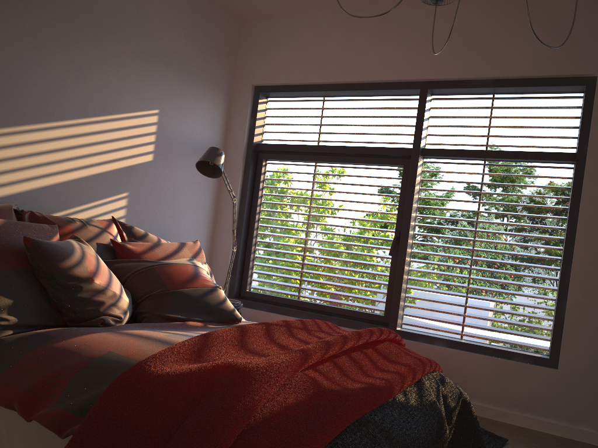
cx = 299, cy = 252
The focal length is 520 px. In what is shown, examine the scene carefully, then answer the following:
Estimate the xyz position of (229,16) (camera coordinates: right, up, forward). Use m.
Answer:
(-0.60, 2.02, 4.42)

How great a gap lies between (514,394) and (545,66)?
221cm

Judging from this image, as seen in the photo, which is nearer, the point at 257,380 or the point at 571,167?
the point at 257,380

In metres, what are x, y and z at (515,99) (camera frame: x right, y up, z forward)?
(1.56, 1.10, 3.71)

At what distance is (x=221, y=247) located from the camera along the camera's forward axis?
4570mm

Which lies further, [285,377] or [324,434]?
[285,377]

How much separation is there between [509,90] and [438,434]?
8.29 ft

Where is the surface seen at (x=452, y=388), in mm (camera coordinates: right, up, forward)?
(814, -722, 2735)

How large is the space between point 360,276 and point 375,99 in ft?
4.73

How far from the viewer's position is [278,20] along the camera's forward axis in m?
4.42

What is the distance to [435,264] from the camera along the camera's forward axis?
3.91 meters

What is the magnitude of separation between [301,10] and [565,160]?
2350 millimetres

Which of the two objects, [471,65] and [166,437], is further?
[471,65]

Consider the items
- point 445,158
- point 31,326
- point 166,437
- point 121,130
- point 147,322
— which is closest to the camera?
point 166,437

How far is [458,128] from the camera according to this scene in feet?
12.7

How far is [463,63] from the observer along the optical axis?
372 cm

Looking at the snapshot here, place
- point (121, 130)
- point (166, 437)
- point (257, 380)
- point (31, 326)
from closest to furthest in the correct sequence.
point (166, 437)
point (257, 380)
point (31, 326)
point (121, 130)

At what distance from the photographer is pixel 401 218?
3.99 m

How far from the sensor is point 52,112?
304cm

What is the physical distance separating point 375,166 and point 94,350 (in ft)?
9.29

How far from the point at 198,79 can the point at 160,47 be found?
47 centimetres

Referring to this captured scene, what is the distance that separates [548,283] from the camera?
3.56 metres

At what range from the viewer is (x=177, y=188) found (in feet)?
13.4
